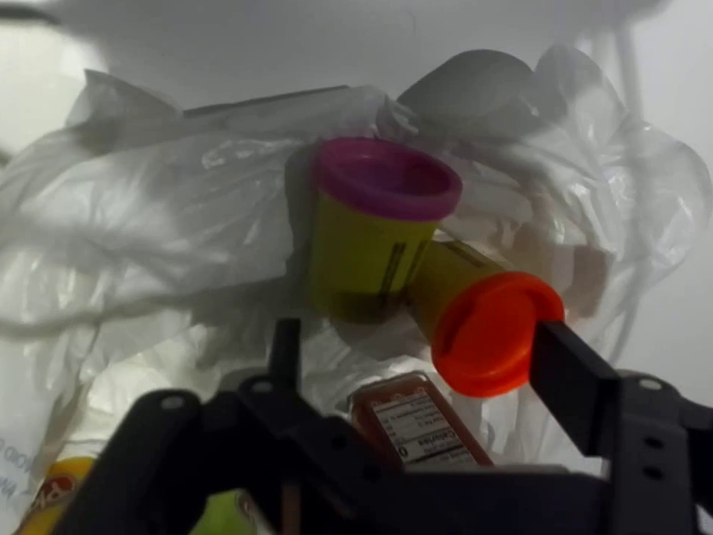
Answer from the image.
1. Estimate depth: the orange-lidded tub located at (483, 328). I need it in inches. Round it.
That's 8 inches.
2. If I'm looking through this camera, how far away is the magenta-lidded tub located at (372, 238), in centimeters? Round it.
Around 18 centimeters.
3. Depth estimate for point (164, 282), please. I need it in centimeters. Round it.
Roughly 17 centimeters from the viewpoint.
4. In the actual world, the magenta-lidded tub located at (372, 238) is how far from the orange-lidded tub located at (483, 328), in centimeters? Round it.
Best guess: 6 centimeters.
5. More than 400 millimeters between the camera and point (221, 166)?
No
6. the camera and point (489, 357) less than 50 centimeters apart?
Yes
